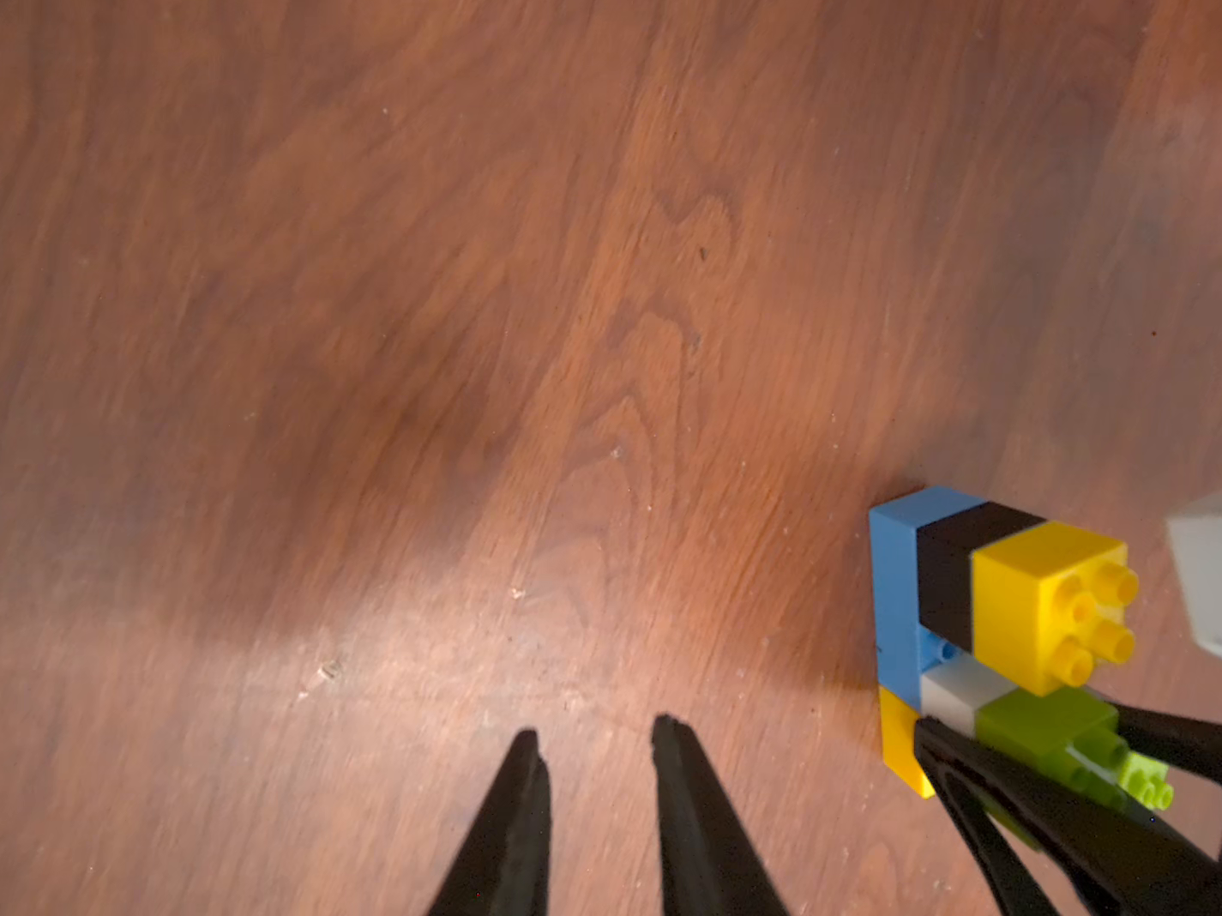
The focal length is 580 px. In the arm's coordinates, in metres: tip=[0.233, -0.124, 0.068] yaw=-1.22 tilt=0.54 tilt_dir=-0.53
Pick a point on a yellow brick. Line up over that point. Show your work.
Yellow brick: at (1052, 582)
Spot straight below the gripper: (520, 592)
Offset right in the picture ≈ 0.126 m
Offset up in the picture ≈ 0.001 m
Picture right, in the arm's axes = (cos(yaw), sin(yaw)) = (cos(-1.22), sin(-1.22)) = (0.344, -0.939)
Picture up, in the arm's axes = (-sin(yaw), cos(yaw)) = (0.939, 0.344)
Move = offset right * picture right + offset up * picture up = 0.126 * (0.344, -0.939) + 0.001 * (0.939, 0.344) = (0.044, -0.118) m
New position = tip + move = (0.233, -0.124) + (0.044, -0.118) = (0.277, -0.242) m
Length of the move = sqrt(0.044^2 + (-0.118)^2) = 0.126 m
Already lined up (within 0.02 m)? 0.126 >= 0.02, so no
